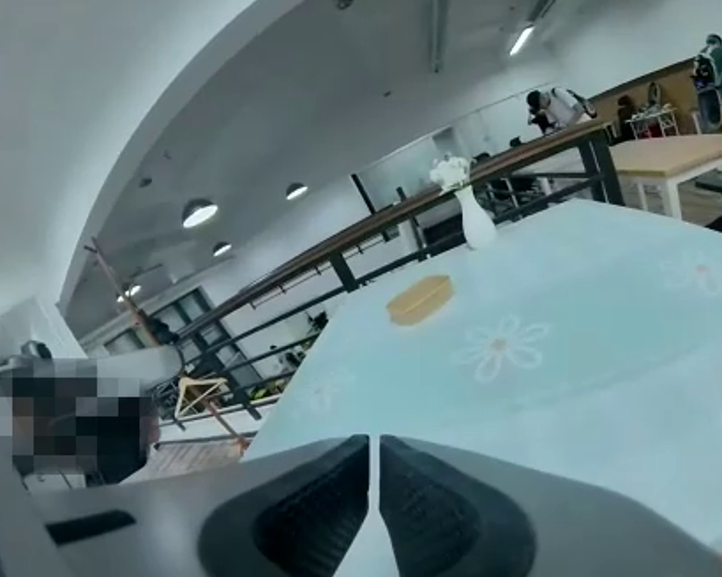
Prompt: Along the viewing direction, how far away is point 590,216?
A. 9.4 inches B. 15.1 inches C. 24.3 inches
Response: C.

Prompt: Given 30 inches, is point 542,260 nearer the camera than that?
A. Yes B. No
Response: A.

Prompt: How far does the camera sit from point 392,367?
A. 19.5 inches B. 9.0 inches
Response: A.

Prompt: How far from the camera would you say point 191,219 is?
A. 60.1 inches B. 27.9 inches C. 13.0 inches D. 129.4 inches
Response: D.

Prompt: Let me know the depth of point 521,224.
A. 33.2 inches B. 19.2 inches
Response: A.

Prompt: Point 519,457 — depth?
A. 5.5 inches B. 8.5 inches C. 13.2 inches D. 3.6 inches
Response: B.

Prompt: Say the depth of point 523,272.
A. 21.8 inches B. 43.2 inches
Response: A.

